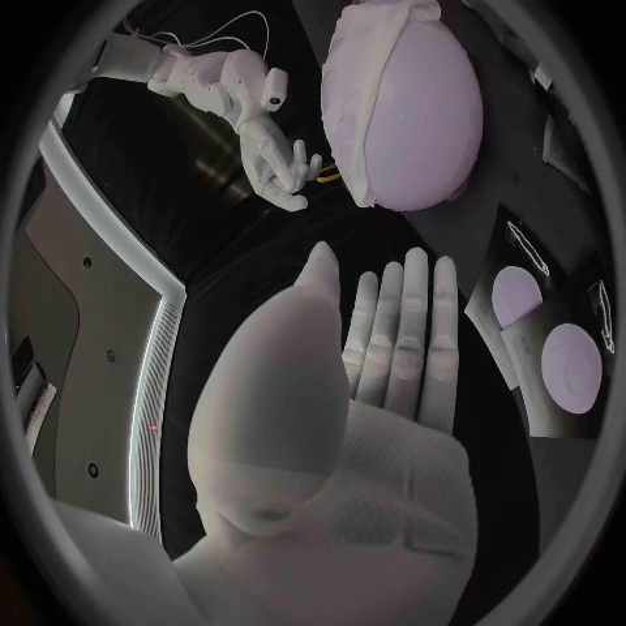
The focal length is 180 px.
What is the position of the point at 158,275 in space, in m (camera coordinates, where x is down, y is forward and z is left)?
(-0.248, 1.097, 1.278)

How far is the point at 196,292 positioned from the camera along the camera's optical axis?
1.28m

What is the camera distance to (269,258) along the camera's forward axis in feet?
3.24

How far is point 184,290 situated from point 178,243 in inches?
15.77

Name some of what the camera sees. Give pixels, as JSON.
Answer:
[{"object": "balloon", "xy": [404, 106]}]

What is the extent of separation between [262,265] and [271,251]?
0.284 ft

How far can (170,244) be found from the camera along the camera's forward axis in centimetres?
105.2

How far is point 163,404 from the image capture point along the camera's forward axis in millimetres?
1009

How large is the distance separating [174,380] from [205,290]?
608mm

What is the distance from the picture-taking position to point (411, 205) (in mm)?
142

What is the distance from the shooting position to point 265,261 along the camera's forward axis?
99.4 cm

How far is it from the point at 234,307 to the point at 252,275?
7.23 inches

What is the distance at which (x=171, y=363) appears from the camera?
1143mm

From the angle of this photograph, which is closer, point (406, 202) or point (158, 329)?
point (406, 202)

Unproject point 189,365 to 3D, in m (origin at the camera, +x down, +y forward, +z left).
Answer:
(0.280, 1.002, 0.847)

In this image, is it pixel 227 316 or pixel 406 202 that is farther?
pixel 227 316

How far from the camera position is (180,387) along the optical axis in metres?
0.97
